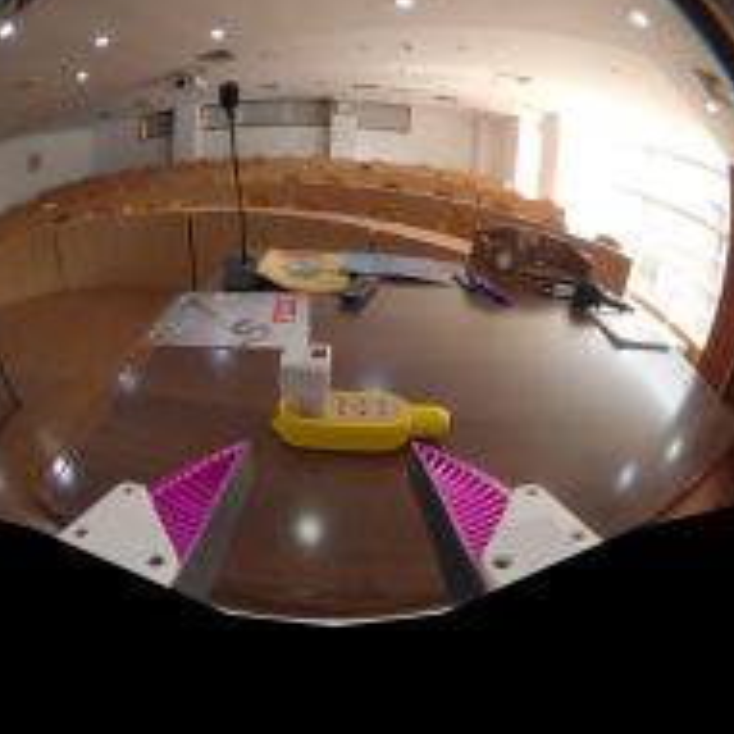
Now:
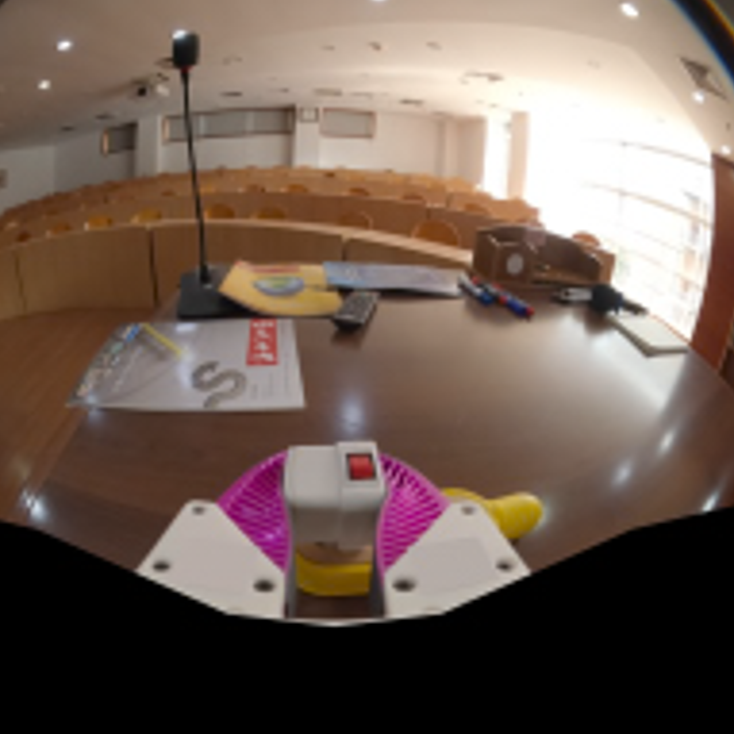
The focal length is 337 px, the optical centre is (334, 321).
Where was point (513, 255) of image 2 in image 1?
[502, 252]
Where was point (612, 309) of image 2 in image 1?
[593, 304]
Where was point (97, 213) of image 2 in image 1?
[137, 197]
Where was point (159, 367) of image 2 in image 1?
[209, 321]
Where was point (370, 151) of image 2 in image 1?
[406, 145]
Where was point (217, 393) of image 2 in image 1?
[249, 338]
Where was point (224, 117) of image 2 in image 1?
[262, 107]
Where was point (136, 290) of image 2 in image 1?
[174, 271]
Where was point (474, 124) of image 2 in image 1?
[508, 122]
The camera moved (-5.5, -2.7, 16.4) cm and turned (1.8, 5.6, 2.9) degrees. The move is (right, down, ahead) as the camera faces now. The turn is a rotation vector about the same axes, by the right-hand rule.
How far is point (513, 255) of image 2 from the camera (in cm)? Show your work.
In image 1: (502, 252)
Lens distortion: too large to triangulate
Estimated depth ~ 70.2 cm
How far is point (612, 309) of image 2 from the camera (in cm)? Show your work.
In image 1: (593, 304)
Lens distortion: too large to triangulate
Estimated depth ~ 62.2 cm
